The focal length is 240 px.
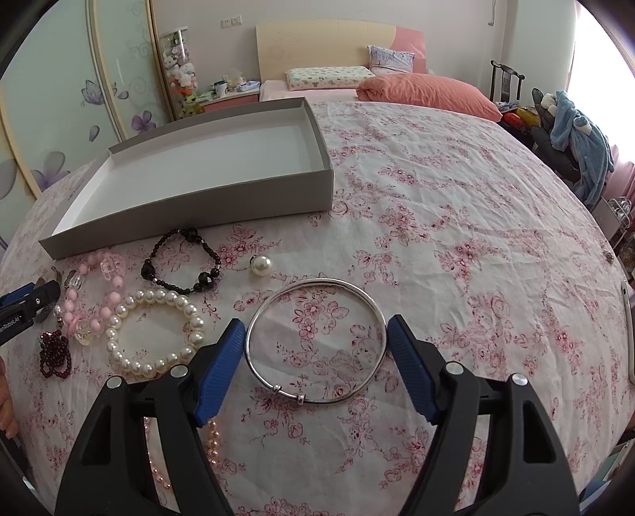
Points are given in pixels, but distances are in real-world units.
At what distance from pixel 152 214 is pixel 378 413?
188 mm

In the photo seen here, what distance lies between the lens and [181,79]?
4.432 feet

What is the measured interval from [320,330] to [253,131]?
265 mm

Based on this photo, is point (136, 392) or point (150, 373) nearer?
point (136, 392)

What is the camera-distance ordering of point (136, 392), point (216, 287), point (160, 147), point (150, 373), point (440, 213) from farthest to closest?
point (160, 147) > point (440, 213) > point (216, 287) > point (150, 373) > point (136, 392)

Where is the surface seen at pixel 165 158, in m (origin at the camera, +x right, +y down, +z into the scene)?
(-0.197, -0.129, 0.255)

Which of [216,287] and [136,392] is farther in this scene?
[216,287]

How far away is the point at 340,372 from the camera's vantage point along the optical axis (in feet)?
0.354

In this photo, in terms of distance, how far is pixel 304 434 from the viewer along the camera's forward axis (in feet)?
0.293

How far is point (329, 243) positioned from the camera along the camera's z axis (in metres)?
0.158

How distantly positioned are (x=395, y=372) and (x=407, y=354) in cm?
2.6

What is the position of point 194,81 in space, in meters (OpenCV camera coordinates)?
(-1.017, -1.463, 1.446)

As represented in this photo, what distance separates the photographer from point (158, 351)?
0.370 feet

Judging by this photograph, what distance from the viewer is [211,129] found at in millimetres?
282

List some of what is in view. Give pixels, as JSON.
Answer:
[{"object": "thin silver bangle", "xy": [316, 341]}]

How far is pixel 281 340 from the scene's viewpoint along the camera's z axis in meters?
0.119

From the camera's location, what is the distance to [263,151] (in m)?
0.239

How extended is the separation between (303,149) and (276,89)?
164.6cm
